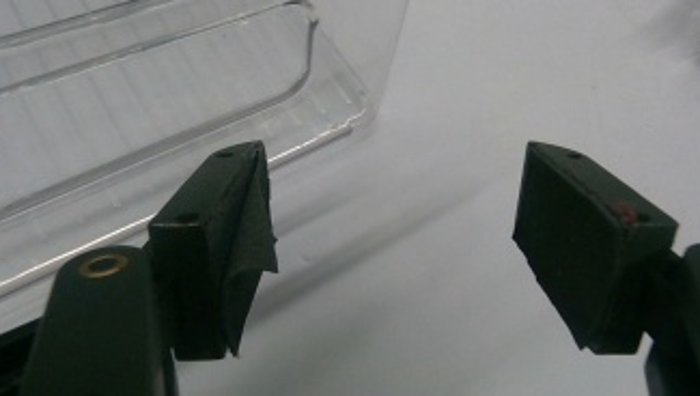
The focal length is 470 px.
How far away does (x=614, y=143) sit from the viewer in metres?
0.183

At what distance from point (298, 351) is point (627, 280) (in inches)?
3.58

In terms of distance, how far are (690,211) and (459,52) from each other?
4.33 inches

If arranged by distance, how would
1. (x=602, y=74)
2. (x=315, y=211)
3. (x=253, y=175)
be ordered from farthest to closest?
1. (x=602, y=74)
2. (x=315, y=211)
3. (x=253, y=175)

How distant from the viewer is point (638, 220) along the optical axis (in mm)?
74

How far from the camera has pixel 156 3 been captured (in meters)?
0.183

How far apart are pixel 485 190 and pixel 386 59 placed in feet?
0.217

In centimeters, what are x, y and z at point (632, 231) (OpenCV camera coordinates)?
(4.5, 0.5, 7.2)

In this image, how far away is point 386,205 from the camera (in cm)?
15.9

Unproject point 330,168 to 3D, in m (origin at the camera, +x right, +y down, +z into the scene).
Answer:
(-0.007, -0.010, 0.163)

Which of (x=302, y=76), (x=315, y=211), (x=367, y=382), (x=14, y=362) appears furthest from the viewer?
(x=302, y=76)

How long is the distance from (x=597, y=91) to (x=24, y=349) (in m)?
0.209

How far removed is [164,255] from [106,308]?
0.49 inches

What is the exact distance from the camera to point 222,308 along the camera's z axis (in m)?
0.079

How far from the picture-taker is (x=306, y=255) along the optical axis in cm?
14.8

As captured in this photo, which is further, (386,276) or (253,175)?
(386,276)

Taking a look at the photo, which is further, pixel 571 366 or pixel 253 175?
pixel 571 366

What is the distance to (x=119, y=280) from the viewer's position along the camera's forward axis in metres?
0.071

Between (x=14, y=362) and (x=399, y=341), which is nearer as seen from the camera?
(x=14, y=362)

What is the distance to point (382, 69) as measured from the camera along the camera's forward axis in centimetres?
18.4

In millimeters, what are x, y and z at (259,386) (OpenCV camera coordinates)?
(-25, 52, 130)

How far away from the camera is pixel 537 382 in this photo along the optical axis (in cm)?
13.9

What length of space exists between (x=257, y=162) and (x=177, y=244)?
0.032 meters
